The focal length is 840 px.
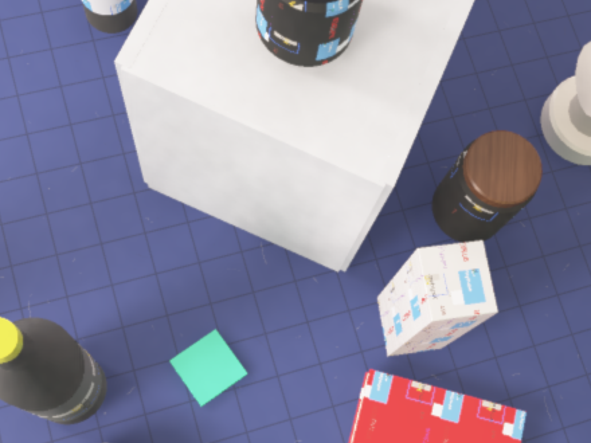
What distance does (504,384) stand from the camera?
0.921 m

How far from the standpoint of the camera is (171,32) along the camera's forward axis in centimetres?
70.8

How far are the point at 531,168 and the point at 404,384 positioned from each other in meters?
0.262

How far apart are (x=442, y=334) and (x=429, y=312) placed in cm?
9.9

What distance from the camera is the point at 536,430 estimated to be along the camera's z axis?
90.9 cm

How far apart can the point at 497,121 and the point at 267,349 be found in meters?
0.395

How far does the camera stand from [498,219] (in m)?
0.877

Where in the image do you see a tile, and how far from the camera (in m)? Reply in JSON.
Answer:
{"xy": [208, 368], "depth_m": 0.891}

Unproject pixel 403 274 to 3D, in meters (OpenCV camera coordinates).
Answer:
(0.105, 0.051, 0.809)

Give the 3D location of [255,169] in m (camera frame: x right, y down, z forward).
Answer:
(-0.036, -0.046, 0.769)

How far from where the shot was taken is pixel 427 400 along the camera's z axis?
2.894ft

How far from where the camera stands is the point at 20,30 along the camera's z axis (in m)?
1.001

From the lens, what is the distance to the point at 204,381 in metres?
0.886

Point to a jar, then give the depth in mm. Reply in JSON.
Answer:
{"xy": [486, 185], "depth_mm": 843}

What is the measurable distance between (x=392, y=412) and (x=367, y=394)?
0.110 feet

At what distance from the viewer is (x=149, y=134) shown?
80.3 cm
